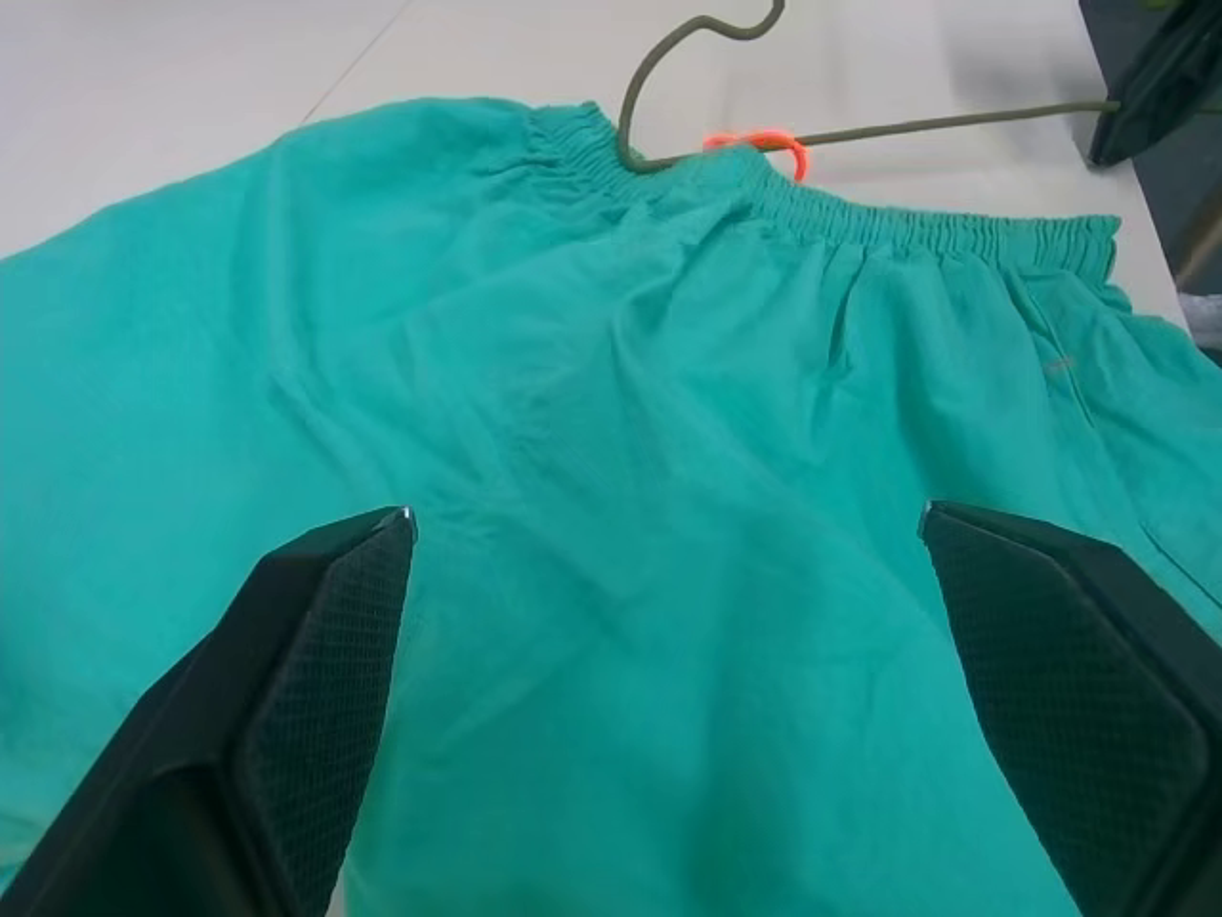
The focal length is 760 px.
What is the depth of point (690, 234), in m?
0.26
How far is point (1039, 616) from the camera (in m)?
0.08
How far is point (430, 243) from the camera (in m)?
0.27
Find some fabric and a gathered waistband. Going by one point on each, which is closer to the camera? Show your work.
Fabric: at (669, 405), depth ≈ 22.3 cm
Gathered waistband: at (569, 132), depth ≈ 30.2 cm
Compare the depths: 22.3 < 30.2
Closer: fabric
